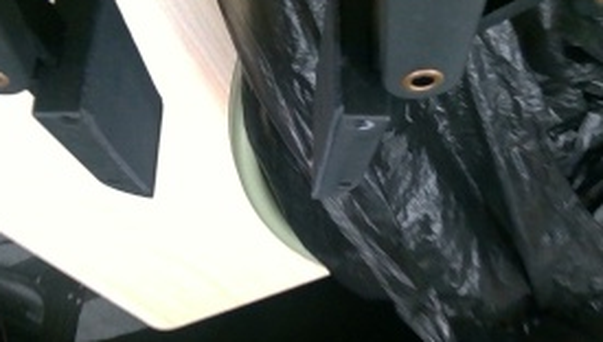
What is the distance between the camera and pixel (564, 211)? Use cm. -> Approximately 20.4 cm.
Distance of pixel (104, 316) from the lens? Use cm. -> 164.9 cm, roughly.
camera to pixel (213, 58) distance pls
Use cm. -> It's about 36.8 cm away.
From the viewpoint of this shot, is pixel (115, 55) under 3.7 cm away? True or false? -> False.
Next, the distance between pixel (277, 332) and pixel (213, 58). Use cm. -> Close to 110.0 cm.
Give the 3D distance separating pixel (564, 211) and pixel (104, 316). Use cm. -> ~173.5 cm
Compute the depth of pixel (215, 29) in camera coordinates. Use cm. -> Close to 35.2 cm.
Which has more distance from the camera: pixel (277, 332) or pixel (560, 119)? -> Pixel (277, 332), by depth.
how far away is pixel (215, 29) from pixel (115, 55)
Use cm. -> Best guess: 28.5 cm.
